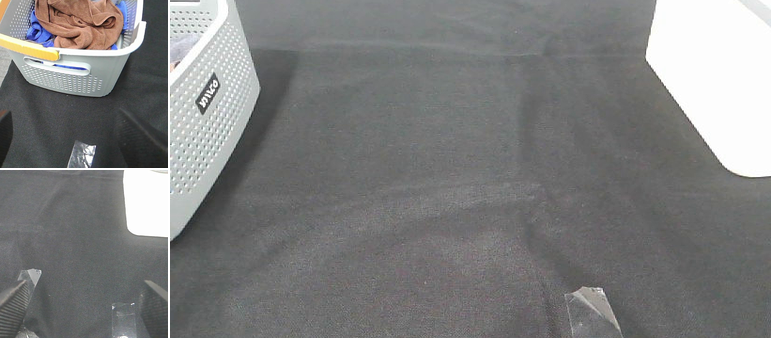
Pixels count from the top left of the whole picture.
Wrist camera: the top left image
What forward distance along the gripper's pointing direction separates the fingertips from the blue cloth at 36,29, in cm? 37.9 cm
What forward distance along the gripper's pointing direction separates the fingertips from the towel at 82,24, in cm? 32.8 cm
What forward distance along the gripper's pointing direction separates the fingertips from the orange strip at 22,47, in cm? 16.8 cm
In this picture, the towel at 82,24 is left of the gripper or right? right
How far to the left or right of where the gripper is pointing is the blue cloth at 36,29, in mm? 67 mm to the left
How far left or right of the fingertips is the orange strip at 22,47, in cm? 6.1 cm to the left
